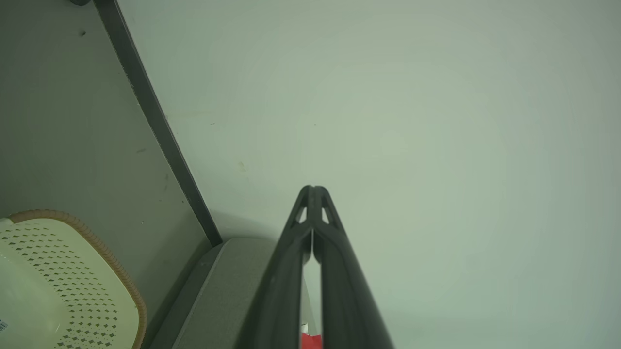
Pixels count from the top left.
Q1. How far does the camera sit from the basket at pixel x=58, y=286, in m? Tell me briefly.
A1. In this image, the depth of the basket at pixel x=58, y=286 is roughly 0.367 m.

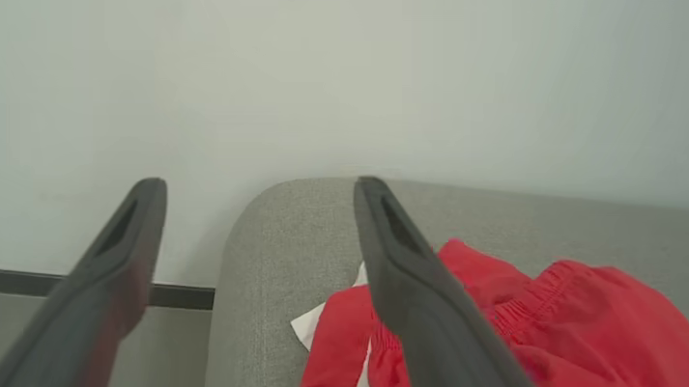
Q2. How far does the camera sit from the clothing at pixel x=578, y=373, in m? Tell me briefly.
A2. In this image, the depth of the clothing at pixel x=578, y=373 is roughly 0.213 m.

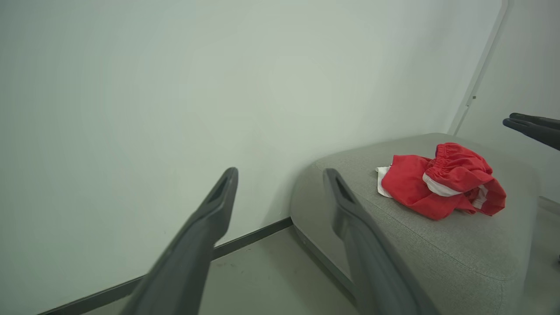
Q3. How far does the camera sit from the seat at pixel x=459, y=249, in m? Tell me briefly.
A3. In this image, the depth of the seat at pixel x=459, y=249 is roughly 0.400 m.

